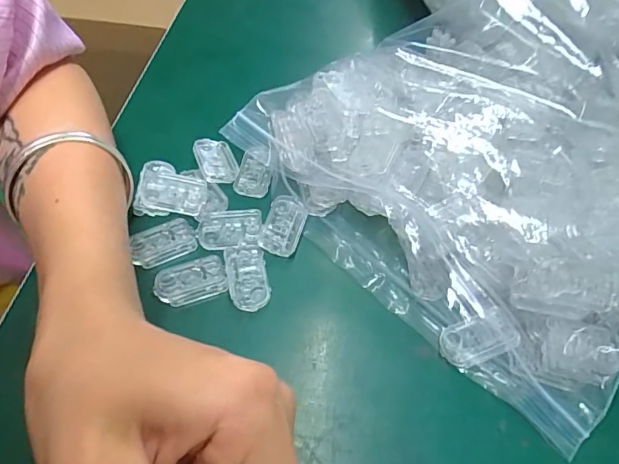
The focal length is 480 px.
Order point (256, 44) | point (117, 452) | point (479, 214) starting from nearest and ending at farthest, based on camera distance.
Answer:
point (117, 452) < point (479, 214) < point (256, 44)

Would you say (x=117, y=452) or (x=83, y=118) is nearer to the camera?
(x=117, y=452)

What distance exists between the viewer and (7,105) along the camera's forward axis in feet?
0.796

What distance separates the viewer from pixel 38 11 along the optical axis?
0.793 ft

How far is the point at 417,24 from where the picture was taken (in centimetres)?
31.1

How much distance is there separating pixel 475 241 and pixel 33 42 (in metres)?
0.238

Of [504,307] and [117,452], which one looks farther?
[504,307]

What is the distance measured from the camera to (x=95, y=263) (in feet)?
0.582

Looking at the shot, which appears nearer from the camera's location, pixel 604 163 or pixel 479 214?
pixel 479 214

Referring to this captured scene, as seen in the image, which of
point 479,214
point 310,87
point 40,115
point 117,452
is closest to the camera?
point 117,452

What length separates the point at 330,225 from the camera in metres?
0.285

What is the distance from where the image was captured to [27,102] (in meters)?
0.243

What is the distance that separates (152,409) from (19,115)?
0.187 meters

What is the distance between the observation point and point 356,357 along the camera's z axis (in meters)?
0.242

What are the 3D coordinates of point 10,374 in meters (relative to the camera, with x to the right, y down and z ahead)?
(-0.139, 0.066, 0.224)

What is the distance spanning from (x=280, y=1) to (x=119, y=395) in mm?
367

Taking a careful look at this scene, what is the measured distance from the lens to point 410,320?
254 millimetres

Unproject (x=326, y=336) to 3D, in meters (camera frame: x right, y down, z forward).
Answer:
(0.009, 0.054, 0.248)

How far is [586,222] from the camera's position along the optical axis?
0.717ft

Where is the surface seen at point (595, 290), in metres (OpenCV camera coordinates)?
(0.130, 0.026, 0.218)

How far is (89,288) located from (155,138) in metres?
0.154

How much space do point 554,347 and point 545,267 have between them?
0.040 meters

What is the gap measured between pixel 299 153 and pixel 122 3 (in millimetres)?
1148
